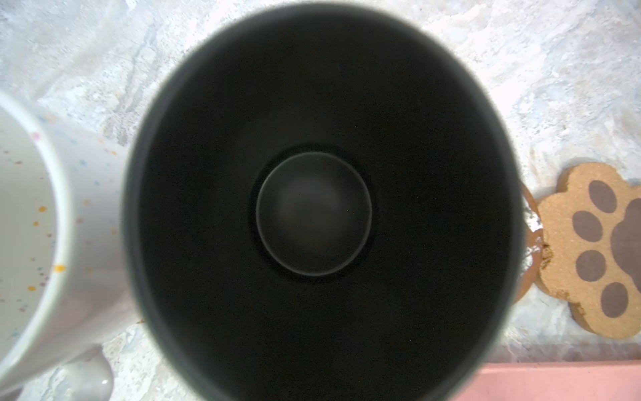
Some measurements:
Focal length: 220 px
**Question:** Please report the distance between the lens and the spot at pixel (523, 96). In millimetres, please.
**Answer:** 179 millimetres

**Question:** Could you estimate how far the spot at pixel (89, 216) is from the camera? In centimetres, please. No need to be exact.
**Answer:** 6 centimetres

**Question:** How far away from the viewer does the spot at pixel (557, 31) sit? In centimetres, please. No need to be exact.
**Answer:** 19 centimetres

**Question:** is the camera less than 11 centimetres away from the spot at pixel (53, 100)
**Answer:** no

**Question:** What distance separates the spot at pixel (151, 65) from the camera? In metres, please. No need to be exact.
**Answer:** 0.17 metres

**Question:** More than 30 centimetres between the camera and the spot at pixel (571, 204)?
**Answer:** no

